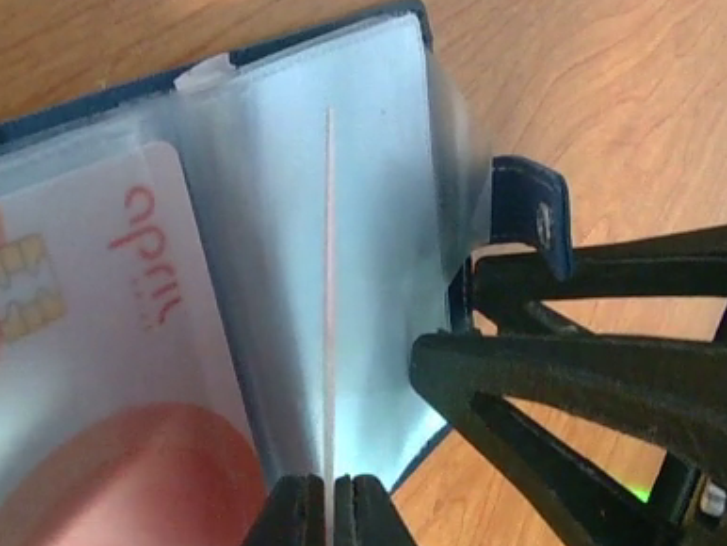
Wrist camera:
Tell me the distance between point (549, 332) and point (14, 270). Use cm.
Roughly 12.9 cm.
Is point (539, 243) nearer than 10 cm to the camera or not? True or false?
false
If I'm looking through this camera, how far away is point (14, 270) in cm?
Roughly 8.4 cm from the viewpoint.
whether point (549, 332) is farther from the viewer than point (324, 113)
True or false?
true
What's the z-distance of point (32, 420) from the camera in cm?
It's roughly 8.8 cm from the lens.
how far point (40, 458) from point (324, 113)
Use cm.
I get 7.1 cm.
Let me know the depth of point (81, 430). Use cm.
I'd say 9.4 cm.
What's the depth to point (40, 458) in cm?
9.0 cm or so.
